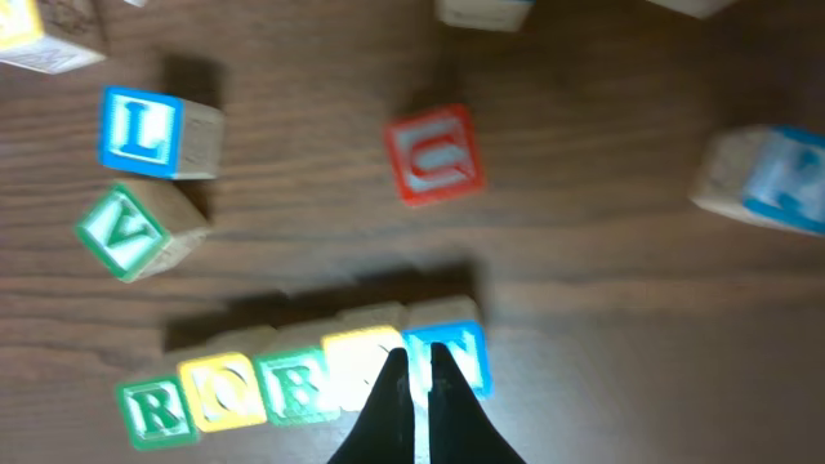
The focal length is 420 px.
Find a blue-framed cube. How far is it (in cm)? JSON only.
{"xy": [161, 130], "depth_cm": 15.4}
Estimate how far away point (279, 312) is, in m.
0.192
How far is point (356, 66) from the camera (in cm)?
17.5
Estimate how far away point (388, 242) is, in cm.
18.3
